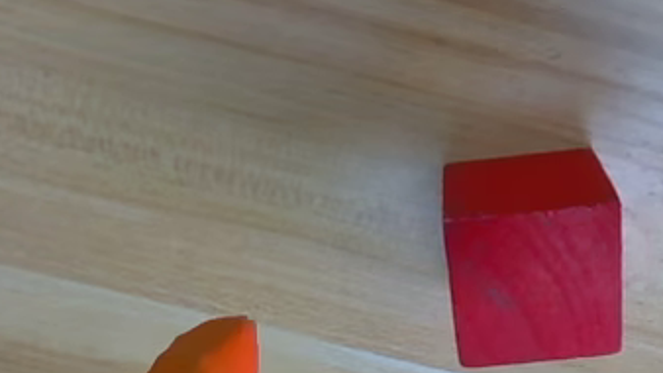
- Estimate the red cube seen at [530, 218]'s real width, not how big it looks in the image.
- 3.9cm.
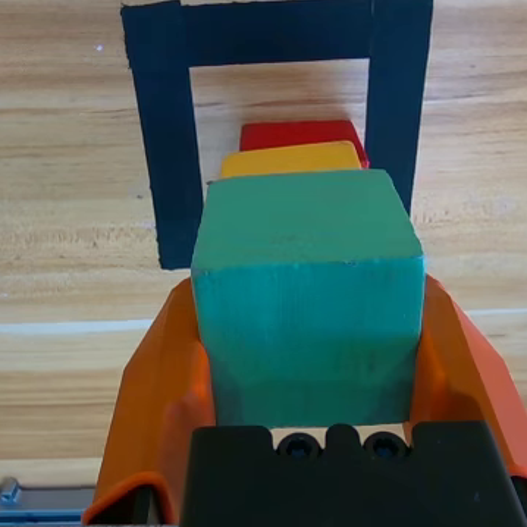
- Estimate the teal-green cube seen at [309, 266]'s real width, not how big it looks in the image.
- 4.2cm.
